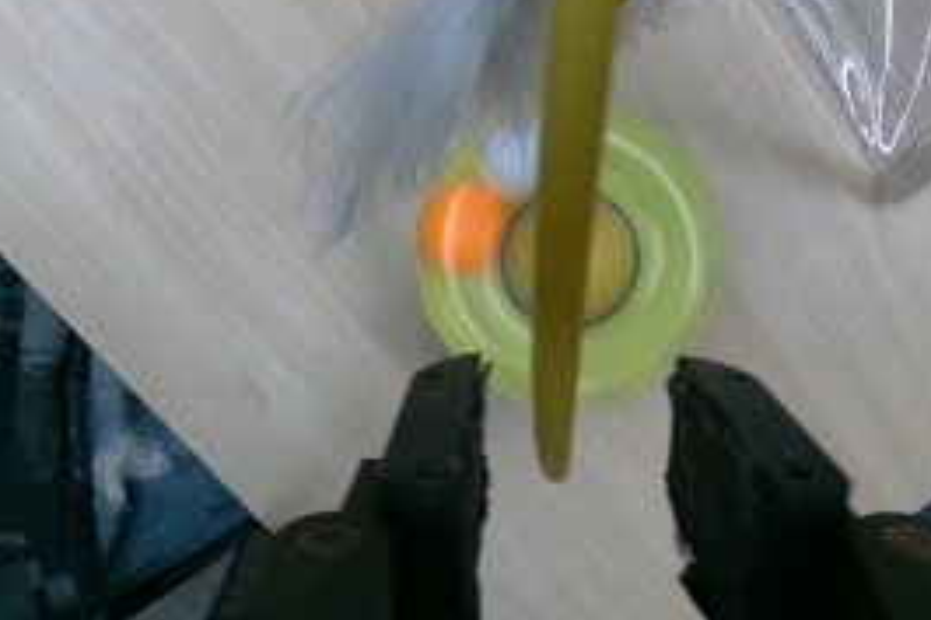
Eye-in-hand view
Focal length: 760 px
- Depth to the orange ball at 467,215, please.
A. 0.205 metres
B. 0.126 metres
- A
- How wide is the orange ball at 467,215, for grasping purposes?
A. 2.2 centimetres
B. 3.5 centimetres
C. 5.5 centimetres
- A
